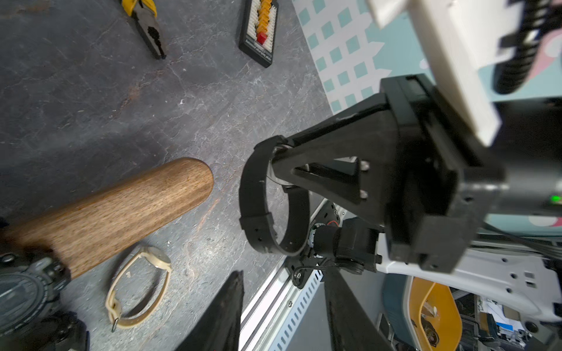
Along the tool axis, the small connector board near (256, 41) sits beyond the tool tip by 36.8 cm.
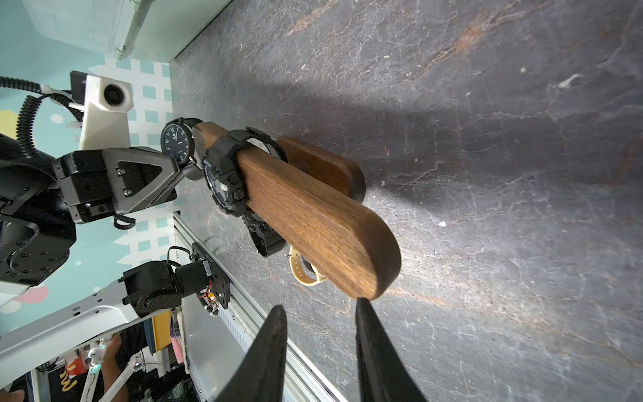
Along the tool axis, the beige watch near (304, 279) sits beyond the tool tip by 12.8 cm.
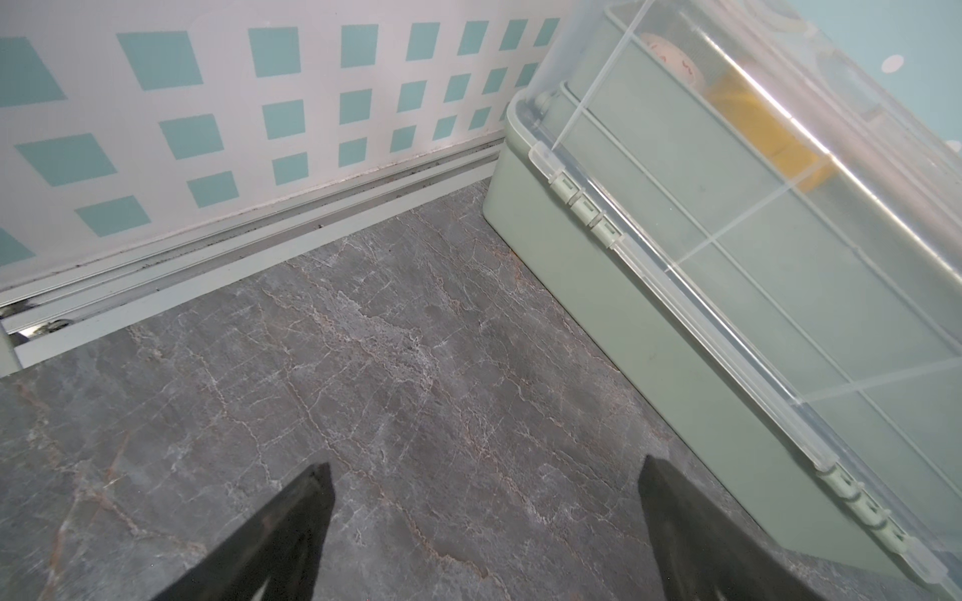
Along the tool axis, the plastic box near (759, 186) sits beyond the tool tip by 11.3 cm.
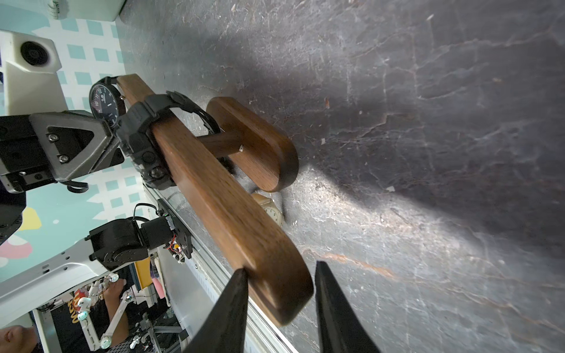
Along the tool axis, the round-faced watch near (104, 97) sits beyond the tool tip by 13.7 cm.
